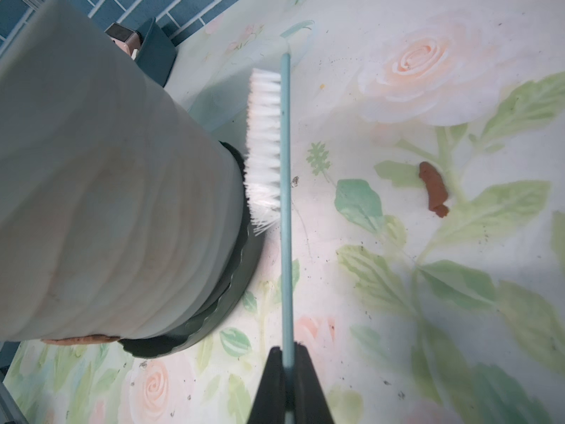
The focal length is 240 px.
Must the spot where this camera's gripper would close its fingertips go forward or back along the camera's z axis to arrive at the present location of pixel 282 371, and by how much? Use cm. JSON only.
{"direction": "back", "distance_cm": 1.7}

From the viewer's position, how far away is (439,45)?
0.200 meters

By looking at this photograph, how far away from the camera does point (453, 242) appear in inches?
5.71

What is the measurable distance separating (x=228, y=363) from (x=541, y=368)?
19.2cm

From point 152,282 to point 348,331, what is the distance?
134 millimetres

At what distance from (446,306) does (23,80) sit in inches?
8.99

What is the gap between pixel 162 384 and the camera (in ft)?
0.731

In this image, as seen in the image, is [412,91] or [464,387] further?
[412,91]

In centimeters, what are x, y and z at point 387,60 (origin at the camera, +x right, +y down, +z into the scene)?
(9.6, -12.9, 22.3)

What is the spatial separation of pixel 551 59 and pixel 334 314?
207 mm

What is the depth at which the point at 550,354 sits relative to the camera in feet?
0.359

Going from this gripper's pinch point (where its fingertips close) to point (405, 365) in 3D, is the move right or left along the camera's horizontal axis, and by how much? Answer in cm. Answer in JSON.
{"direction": "right", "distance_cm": 7.1}

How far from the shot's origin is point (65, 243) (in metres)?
0.113

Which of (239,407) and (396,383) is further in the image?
(239,407)

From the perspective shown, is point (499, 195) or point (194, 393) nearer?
point (499, 195)

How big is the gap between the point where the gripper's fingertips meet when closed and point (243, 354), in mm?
114

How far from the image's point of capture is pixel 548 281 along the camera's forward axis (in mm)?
119

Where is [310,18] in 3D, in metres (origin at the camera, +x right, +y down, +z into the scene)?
(0.036, -0.232, 0.314)

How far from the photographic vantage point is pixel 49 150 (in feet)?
0.341

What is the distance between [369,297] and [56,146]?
18.5 centimetres

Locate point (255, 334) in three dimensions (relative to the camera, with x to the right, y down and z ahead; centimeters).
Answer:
(-2.2, 9.3, 19.0)

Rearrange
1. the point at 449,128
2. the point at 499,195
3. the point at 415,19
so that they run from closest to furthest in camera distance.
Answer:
the point at 499,195 → the point at 449,128 → the point at 415,19

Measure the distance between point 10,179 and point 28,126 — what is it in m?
0.022

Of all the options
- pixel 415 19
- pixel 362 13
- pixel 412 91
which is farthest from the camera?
pixel 362 13

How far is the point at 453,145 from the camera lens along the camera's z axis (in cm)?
16.5

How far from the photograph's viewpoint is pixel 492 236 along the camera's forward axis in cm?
13.6

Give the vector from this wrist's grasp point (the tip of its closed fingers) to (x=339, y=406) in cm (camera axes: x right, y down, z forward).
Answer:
(3.5, 5.8, 5.0)
